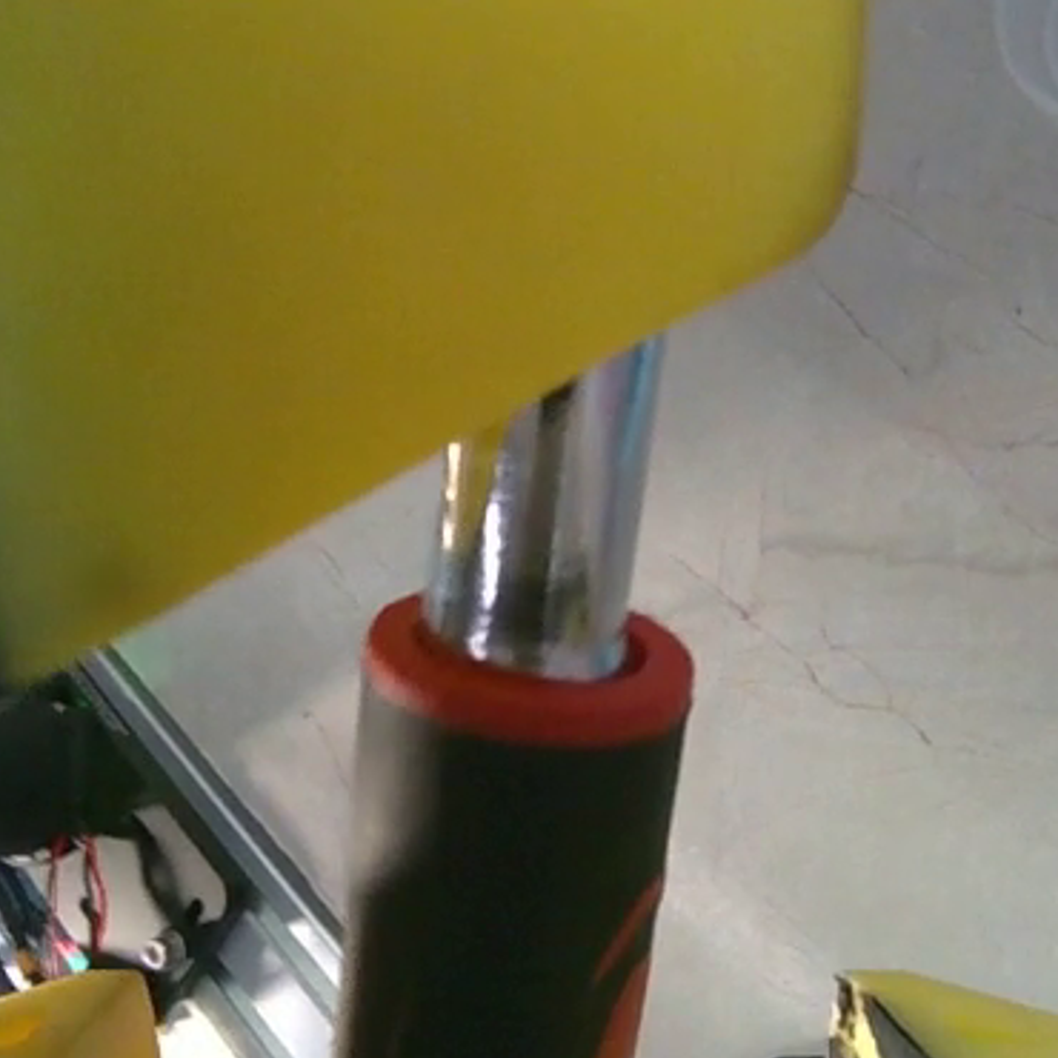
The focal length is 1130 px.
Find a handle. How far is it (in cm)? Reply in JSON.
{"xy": [516, 790], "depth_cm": 5.7}
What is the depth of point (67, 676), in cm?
40.8
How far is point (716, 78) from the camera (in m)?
0.043
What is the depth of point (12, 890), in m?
0.435
